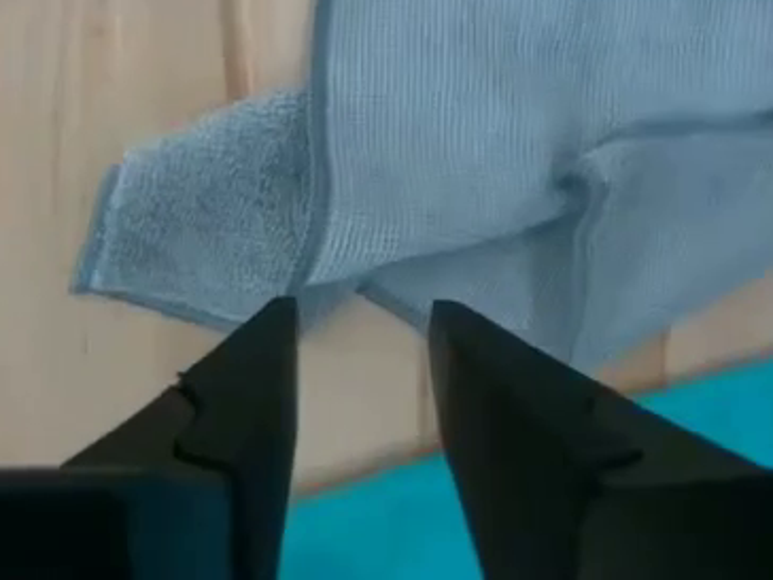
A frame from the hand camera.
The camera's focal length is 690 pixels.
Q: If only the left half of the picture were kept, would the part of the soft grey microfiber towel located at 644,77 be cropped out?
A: yes
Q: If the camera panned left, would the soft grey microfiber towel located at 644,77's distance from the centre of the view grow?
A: yes
